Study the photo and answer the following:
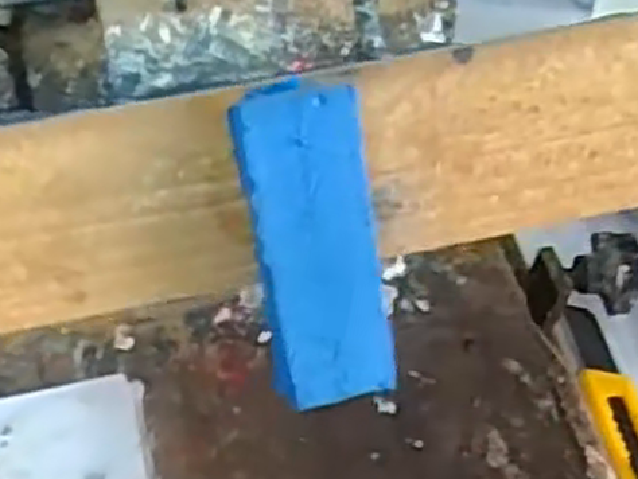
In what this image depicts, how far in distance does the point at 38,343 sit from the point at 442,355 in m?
0.16

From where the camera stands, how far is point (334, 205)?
12.1 cm

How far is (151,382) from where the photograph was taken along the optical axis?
0.40 meters

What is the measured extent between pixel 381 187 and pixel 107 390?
27.2 cm

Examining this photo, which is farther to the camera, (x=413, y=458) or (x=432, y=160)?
(x=413, y=458)

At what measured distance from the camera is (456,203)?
5.31 inches

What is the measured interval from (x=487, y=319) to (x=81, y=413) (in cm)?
16.5

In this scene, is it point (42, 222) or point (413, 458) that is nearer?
point (42, 222)

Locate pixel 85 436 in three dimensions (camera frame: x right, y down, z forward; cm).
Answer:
(-8.5, 7.2, 36.9)

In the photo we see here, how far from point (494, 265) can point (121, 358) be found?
0.522ft

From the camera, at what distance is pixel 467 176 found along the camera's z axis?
13.5 cm

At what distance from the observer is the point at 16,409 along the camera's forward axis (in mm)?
375

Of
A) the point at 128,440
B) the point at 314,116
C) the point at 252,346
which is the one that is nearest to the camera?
the point at 314,116

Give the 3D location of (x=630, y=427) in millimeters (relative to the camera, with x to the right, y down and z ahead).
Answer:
(143, 86, 460)

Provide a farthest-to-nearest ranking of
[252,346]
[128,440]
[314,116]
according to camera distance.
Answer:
[252,346]
[128,440]
[314,116]

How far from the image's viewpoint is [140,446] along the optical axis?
14.60 inches

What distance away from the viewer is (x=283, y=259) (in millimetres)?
121

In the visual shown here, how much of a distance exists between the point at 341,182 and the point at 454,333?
300 mm

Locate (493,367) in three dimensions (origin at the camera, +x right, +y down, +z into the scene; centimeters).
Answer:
(6.9, 5.1, 40.2)

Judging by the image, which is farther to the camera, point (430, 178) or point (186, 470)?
point (186, 470)

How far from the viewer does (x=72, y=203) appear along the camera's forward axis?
12.7 cm

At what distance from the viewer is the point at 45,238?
0.414 ft

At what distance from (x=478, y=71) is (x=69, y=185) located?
0.174ft
